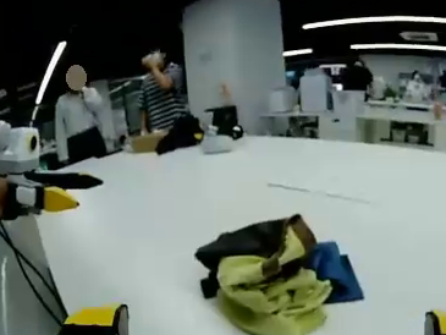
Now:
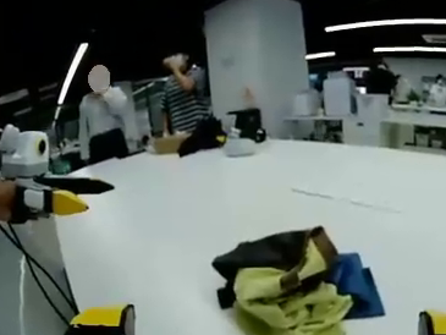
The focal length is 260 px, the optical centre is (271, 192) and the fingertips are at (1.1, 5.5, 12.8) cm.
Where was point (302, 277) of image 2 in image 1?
[282, 262]
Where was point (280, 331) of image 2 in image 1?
[263, 316]
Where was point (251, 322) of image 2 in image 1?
[234, 308]
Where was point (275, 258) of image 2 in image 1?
[255, 246]
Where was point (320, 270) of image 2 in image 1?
[299, 256]
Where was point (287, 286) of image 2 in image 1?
[268, 272]
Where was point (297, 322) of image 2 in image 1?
[279, 306]
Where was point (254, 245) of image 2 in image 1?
[234, 235]
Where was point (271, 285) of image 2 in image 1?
[253, 272]
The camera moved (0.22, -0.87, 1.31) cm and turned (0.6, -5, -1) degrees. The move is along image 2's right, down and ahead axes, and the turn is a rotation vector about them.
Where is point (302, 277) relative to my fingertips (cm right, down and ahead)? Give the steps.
Same point in image 1: (282, 262)
Lens distortion: too large to triangulate
Depth by eye ≈ 25.4 cm
Right of the camera ≈ 3.2 cm
Down from the camera ≈ 8.7 cm
From the fingertips = (right, down, depth) - fingertips = (3.2, 8.7, 25.4) - (1.1, 5.5, 12.8) = (2.1, 3.2, 12.6) cm
Between the fingers? no
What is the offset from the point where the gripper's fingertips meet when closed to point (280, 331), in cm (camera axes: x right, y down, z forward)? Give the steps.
Same point in image 1: (263, 316)
Lens distortion: too large to triangulate
Depth by eye ≈ 25.4 cm
Right of the camera ≈ 1.0 cm
Down from the camera ≈ 15.2 cm
From the fingertips = (right, down, depth) - fingertips = (1.0, 15.2, 25.4) - (1.1, 5.5, 12.8) = (-0.1, 9.7, 12.6) cm
Between the fingers? no
